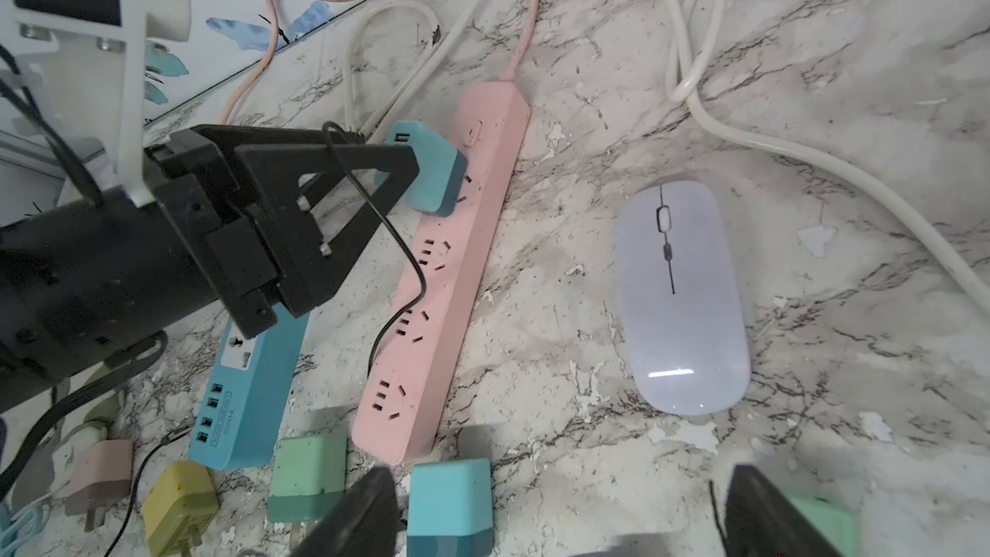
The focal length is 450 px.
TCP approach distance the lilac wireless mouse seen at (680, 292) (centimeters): 12.1
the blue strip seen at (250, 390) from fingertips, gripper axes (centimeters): 20.9 to the left, 13.8 down, 17.1 forward
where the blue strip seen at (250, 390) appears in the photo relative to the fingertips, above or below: above
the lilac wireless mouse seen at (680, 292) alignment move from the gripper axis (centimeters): 6.2 to the right, 3.0 down
